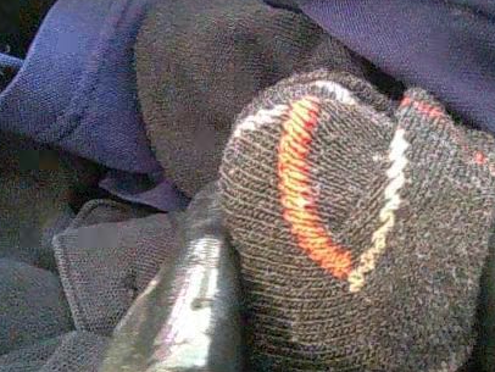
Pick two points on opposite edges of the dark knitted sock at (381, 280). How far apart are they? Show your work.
True span: about 3.2 cm
Endpoints: (241, 254), (476, 298)
Apparent span = sqrt((476 - 241)^2 + (298 - 254)^2) = 239 px
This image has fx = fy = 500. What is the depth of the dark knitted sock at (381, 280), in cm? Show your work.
Depth = focal length * true span / apparent span = 500 * 3.2 / 239 = 6.7 cm
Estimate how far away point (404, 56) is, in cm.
9.3
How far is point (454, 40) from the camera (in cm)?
8.7
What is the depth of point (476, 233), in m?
0.07
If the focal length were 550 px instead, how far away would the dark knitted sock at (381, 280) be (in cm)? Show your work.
Depth = focal length * true span / apparent span = 550 * 3.2 / 239 = 7.4 cm
